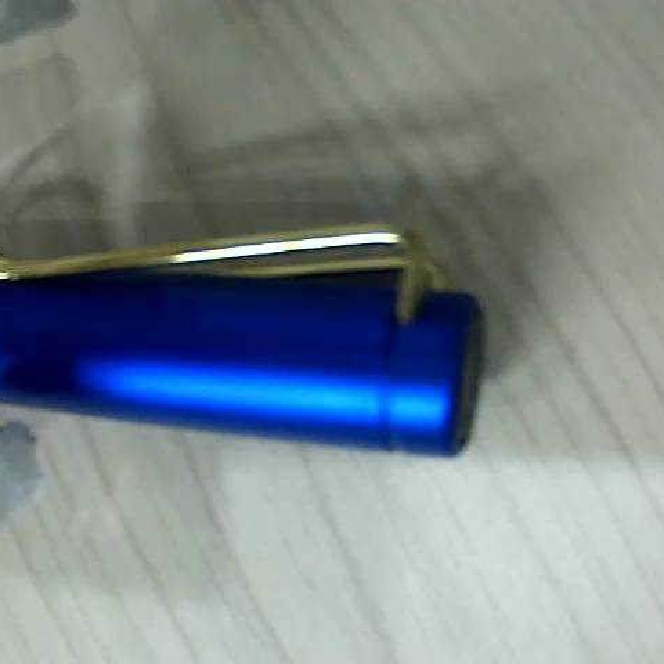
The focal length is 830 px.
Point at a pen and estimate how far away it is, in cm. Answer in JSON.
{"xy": [220, 365], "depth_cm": 5.7}
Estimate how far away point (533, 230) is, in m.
0.063
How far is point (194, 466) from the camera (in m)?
0.071
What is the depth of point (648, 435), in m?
0.062
